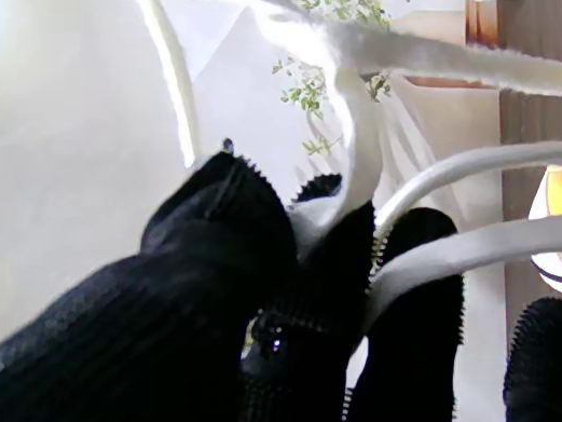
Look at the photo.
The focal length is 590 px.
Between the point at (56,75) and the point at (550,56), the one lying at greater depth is the point at (56,75).
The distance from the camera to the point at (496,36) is 52.1 cm.
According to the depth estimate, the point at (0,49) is 60.8 cm from the camera.
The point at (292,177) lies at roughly 54.9 cm from the camera.
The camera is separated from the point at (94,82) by 59.4 cm.
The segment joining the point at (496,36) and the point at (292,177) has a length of 22.6 cm.
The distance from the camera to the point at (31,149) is 58.4 cm.
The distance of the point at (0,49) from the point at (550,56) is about 49.8 cm.
